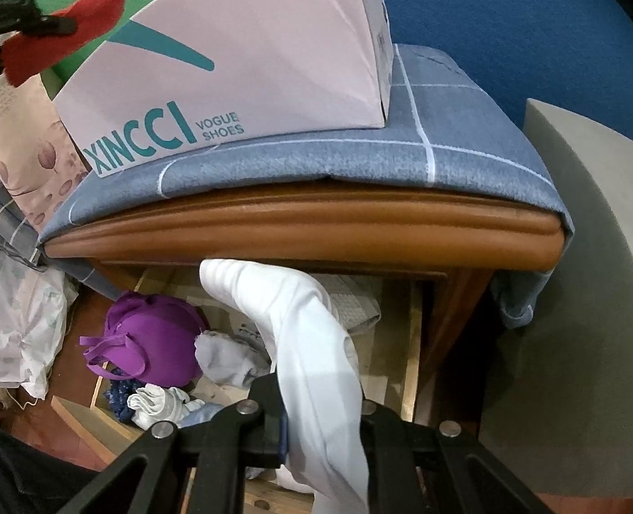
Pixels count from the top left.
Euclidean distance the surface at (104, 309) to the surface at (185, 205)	102.5 cm
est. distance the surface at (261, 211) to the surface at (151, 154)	14.7 cm
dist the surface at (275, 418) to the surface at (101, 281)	39.1 cm
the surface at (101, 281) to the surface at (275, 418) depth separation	24.2 cm
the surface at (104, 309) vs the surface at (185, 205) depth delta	67.7 cm
